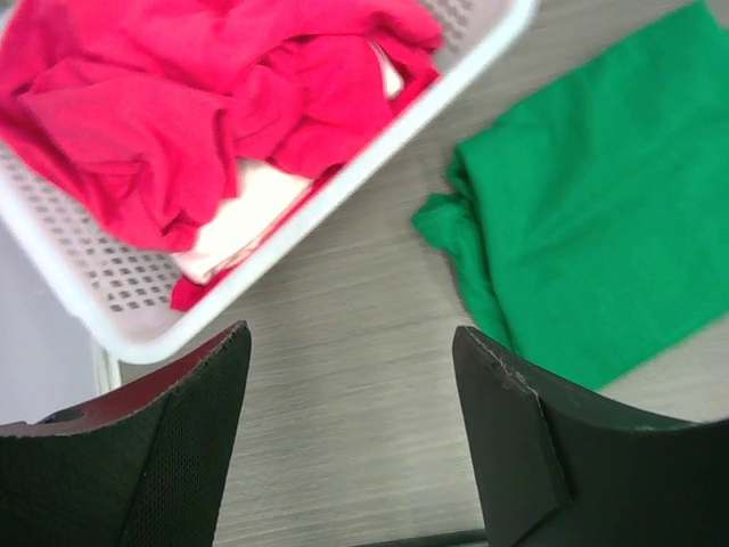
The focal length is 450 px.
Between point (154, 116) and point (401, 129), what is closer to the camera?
point (401, 129)

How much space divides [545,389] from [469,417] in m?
0.043

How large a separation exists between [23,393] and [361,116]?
1.167 feet

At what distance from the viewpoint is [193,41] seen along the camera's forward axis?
0.281 metres

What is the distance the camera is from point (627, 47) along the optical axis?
30.4 centimetres

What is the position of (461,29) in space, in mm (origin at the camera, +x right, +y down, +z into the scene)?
(70, -179, 322)

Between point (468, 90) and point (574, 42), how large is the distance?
8.8 centimetres

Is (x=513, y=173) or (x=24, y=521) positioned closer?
(x=24, y=521)

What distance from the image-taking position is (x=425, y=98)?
0.257 meters

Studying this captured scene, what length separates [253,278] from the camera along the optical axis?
26.4 centimetres

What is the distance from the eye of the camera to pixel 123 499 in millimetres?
67

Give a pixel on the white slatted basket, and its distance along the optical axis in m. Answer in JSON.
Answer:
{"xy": [376, 149], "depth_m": 0.262}

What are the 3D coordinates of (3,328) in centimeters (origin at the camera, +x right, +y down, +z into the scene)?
(-29.8, 4.3, 36.4)

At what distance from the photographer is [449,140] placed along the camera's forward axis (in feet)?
1.174

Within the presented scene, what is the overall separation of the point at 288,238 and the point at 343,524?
237 millimetres

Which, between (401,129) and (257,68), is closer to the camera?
(401,129)

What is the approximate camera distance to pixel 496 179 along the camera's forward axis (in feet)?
0.989

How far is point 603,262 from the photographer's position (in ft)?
1.009
